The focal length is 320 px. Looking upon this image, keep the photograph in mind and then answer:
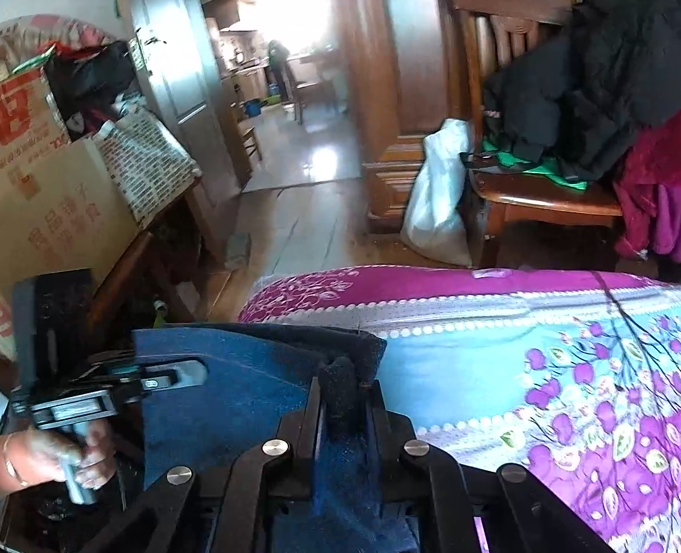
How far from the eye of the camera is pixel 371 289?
0.33 meters

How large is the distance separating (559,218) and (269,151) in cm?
258.1

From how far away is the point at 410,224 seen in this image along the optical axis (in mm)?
1180

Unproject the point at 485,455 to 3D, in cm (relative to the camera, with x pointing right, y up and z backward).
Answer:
(9.9, -11.8, -17.4)

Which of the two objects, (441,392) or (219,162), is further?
(219,162)

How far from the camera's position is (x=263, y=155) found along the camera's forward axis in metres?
2.64

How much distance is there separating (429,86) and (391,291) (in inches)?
37.16

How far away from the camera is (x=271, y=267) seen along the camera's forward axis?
1.40m

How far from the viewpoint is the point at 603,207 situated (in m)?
0.53

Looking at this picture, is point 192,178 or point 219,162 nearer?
point 192,178

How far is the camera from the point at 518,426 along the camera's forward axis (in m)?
0.18

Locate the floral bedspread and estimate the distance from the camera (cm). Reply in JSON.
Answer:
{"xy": [580, 376], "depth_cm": 19.9}

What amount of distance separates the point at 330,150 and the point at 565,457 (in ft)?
8.40

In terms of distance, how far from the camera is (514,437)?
0.18 metres

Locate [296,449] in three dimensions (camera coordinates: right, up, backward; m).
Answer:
(-0.012, -0.046, -0.075)

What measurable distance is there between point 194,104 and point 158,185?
70.5cm

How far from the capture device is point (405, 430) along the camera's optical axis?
0.08 meters

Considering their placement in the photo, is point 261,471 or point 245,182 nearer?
point 261,471
